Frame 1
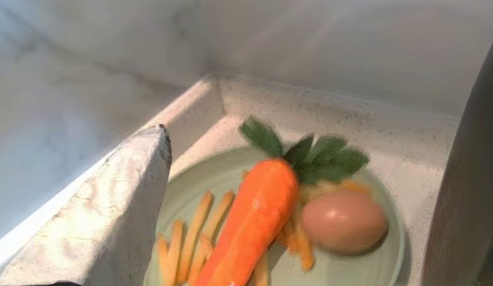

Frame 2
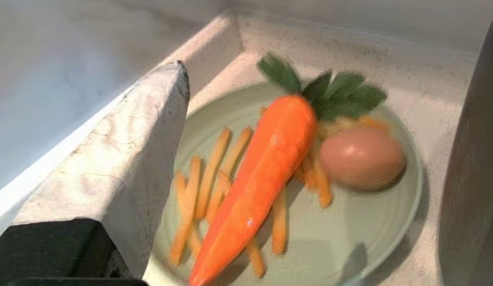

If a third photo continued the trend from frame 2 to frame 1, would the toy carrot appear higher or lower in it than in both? lower
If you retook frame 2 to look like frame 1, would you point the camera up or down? up
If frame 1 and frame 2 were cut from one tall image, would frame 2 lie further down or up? down
